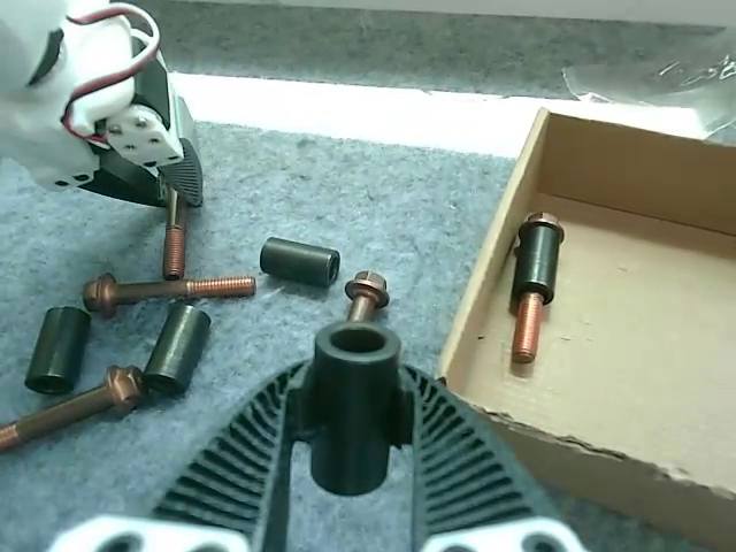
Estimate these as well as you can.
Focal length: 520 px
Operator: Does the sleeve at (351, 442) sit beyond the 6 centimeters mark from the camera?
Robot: yep
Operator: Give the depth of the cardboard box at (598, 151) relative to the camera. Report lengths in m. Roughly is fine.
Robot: 0.25 meters
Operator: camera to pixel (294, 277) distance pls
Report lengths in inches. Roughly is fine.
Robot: 10 inches
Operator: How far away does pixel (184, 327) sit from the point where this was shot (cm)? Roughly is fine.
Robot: 22 centimeters
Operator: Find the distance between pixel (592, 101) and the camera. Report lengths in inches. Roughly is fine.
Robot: 13 inches
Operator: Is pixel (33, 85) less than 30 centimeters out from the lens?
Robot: yep
